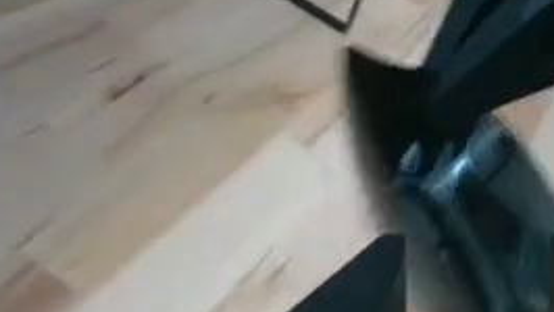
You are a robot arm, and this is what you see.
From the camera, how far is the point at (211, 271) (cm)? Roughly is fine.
Roughly 33 centimetres.
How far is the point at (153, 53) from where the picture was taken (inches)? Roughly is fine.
Roughly 17 inches.
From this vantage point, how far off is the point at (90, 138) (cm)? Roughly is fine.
Roughly 37 centimetres.
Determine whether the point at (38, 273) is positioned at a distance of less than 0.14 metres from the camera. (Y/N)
N.
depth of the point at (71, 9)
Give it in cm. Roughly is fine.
Roughly 44 centimetres.
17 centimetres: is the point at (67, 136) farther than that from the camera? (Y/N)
Y.
